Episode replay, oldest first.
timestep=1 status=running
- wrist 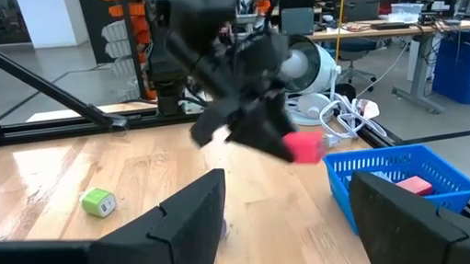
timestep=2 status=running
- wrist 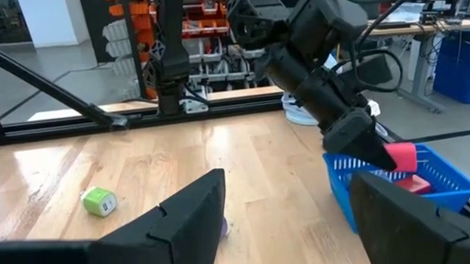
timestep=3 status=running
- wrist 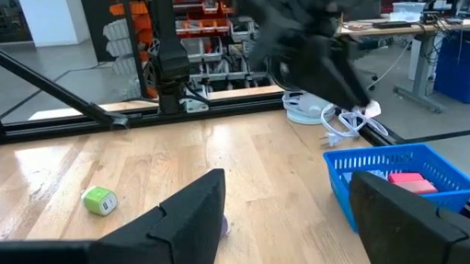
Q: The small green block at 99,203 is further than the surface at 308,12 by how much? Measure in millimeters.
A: 102
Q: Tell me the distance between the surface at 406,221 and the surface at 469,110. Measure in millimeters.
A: 3170
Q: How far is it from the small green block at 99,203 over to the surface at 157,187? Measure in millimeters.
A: 87
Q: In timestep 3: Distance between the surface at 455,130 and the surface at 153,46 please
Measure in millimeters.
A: 2451
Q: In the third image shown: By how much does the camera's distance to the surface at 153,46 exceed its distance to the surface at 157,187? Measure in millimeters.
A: 158
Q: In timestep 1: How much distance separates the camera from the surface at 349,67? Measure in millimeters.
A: 3388
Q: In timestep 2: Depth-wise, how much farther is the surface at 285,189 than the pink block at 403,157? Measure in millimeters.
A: 89
